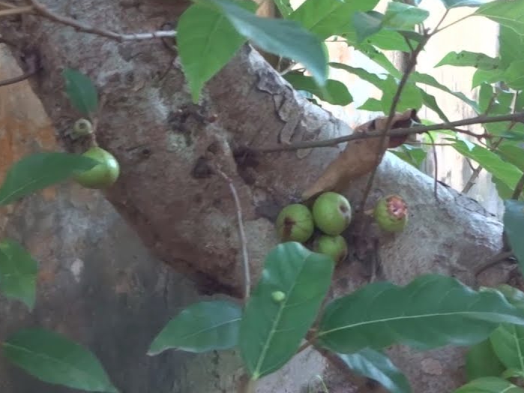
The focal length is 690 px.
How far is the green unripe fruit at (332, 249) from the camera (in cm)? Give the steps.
Endpoints: (312, 248), (347, 248)
Physical size ≈ 3.8 cm
Size in pixels = 347 − 312 = 35 px
Depth = focal length × physical size / size in pixels = 690 × 3.8 / 35 = 74.9 cm
